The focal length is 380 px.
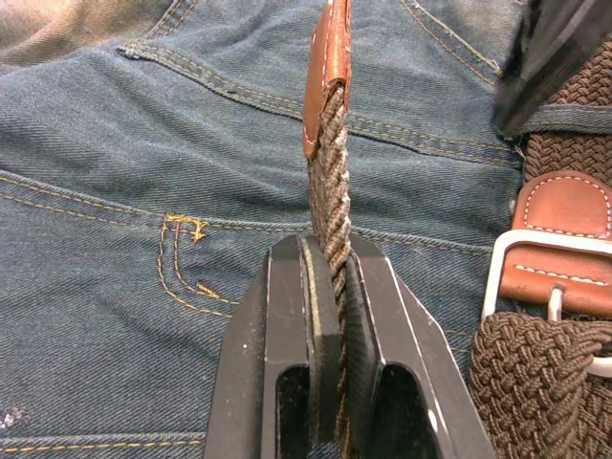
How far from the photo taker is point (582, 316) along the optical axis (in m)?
0.11

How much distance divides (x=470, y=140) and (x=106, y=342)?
0.17 meters

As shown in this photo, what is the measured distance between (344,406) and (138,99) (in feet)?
0.53

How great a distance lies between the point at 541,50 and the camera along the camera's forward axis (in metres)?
0.12

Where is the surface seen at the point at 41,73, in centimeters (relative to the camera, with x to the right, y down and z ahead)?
(-11.9, -7.0, 17.0)

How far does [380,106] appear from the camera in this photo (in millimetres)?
184

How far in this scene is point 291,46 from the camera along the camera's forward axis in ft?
0.69

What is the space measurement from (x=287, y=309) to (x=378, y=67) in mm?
172

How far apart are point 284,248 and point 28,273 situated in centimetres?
11.2

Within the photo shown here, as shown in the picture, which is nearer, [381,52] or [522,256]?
[522,256]

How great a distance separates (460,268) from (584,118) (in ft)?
0.27

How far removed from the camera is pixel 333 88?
3.17 inches

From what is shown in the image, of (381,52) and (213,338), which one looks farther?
(381,52)

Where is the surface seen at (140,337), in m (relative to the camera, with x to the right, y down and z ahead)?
(-0.053, 0.036, 0.122)

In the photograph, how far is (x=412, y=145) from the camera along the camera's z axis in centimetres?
17.1

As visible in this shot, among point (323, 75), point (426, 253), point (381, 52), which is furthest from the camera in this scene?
point (381, 52)

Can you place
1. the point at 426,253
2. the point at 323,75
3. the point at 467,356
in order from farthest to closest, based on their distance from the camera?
the point at 426,253 > the point at 467,356 > the point at 323,75

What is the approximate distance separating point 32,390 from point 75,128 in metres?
0.10

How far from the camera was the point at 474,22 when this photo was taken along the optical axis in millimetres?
215

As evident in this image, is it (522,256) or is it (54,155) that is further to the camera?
(54,155)

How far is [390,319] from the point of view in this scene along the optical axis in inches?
2.48

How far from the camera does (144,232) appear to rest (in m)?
0.14

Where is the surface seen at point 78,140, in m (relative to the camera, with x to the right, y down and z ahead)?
(-0.094, -0.036, 0.156)
